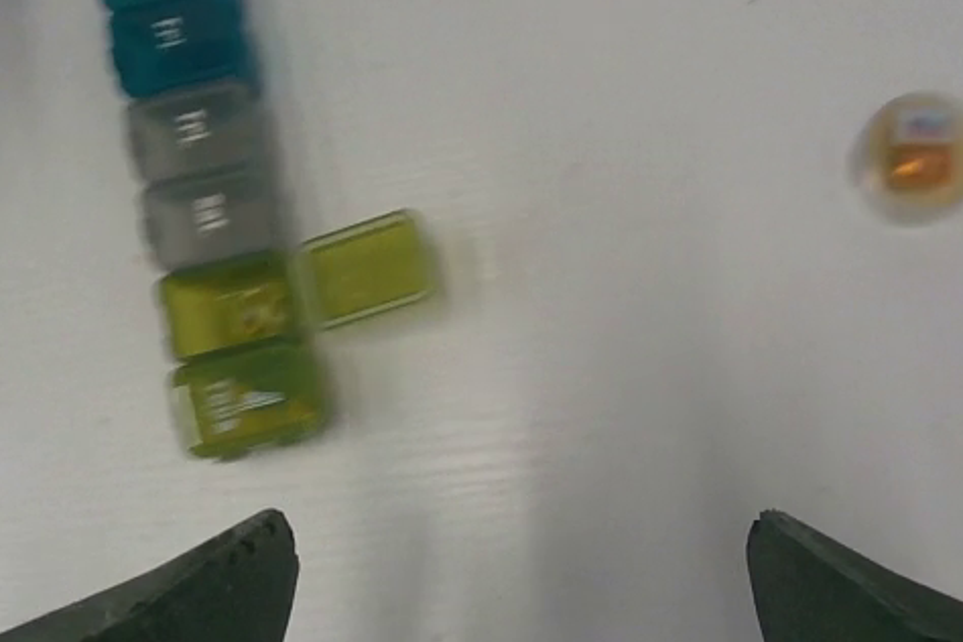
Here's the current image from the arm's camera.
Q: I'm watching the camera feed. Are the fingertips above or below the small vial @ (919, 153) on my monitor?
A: below
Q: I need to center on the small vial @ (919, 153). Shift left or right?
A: right
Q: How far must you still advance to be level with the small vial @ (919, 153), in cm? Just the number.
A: 14.4
